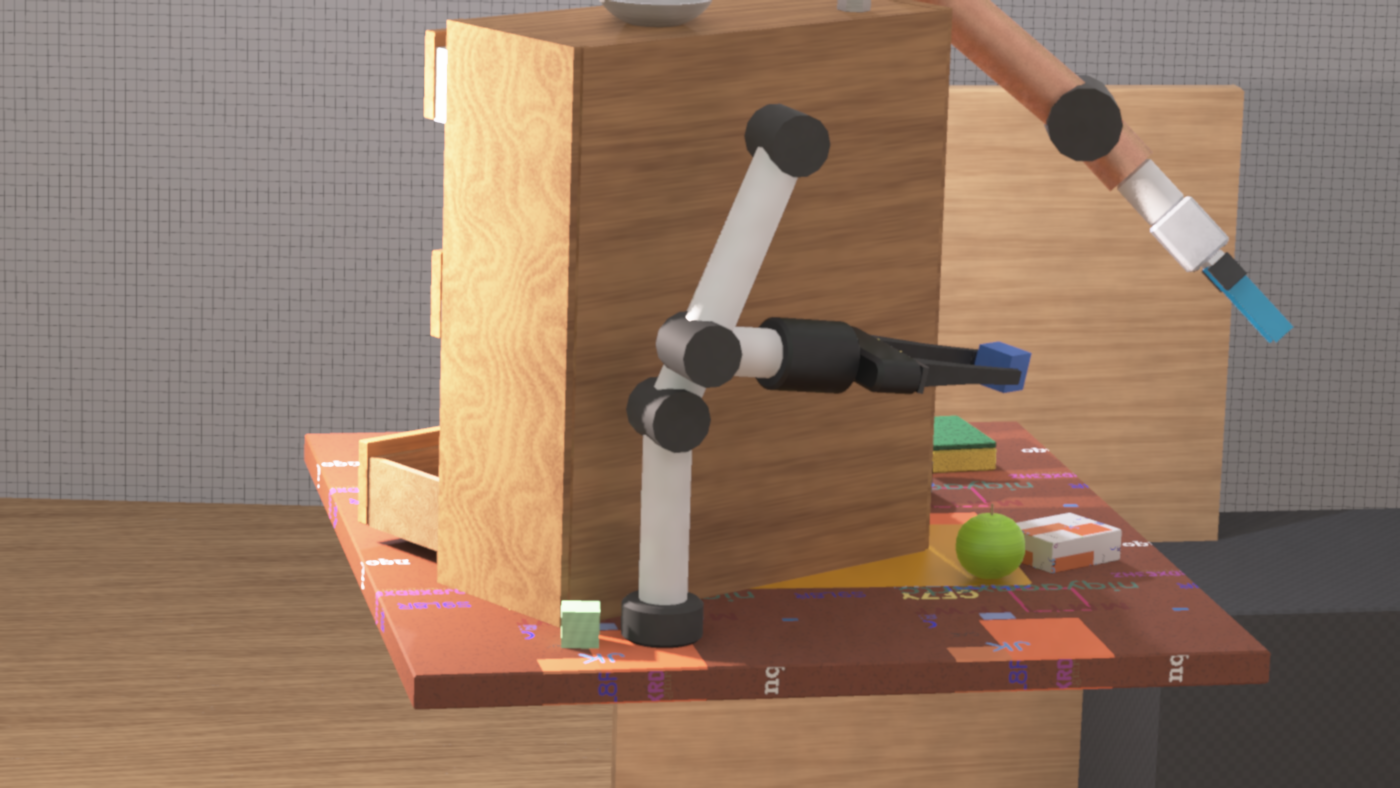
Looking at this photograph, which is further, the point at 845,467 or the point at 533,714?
the point at 533,714

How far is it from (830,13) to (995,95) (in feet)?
6.367

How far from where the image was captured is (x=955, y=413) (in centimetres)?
587.0

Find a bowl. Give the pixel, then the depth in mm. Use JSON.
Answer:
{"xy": [656, 11], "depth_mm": 3721}

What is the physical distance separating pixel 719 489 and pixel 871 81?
1.253 ft

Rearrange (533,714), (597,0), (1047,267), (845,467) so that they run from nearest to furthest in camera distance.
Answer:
(845,467) → (1047,267) → (533,714) → (597,0)

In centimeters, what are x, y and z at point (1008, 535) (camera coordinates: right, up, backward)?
(27.4, -12.6, -390.4)

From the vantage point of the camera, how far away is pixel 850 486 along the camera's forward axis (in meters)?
3.935

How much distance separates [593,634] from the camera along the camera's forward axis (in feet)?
12.083

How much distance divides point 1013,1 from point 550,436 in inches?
149.55

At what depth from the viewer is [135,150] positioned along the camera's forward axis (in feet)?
24.381

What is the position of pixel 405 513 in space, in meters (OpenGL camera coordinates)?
(-0.263, -0.107, -3.932)

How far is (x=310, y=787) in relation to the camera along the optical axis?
6.118m

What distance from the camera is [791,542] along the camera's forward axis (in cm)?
390.0

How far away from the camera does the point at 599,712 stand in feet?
21.298

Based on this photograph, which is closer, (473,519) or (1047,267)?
(473,519)

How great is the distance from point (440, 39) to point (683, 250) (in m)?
0.288

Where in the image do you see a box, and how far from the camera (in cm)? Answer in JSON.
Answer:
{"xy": [1068, 543], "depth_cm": 395.9}

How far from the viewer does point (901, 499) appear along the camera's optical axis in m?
3.982
